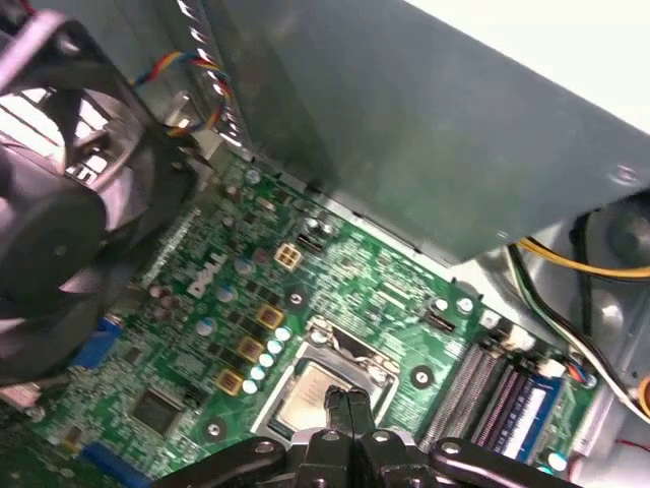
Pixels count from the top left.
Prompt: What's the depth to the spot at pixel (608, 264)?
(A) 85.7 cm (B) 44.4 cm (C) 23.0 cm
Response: (C) 23.0 cm

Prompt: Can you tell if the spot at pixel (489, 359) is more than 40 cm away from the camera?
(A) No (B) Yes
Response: (A) No

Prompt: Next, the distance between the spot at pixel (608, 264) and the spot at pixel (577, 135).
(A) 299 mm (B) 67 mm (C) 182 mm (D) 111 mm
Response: (C) 182 mm

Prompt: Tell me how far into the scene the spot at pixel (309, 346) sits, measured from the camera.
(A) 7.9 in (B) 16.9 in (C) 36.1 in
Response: (A) 7.9 in

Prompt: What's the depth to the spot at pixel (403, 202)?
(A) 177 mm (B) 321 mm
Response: (A) 177 mm

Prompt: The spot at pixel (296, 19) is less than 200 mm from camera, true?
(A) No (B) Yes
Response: (B) Yes

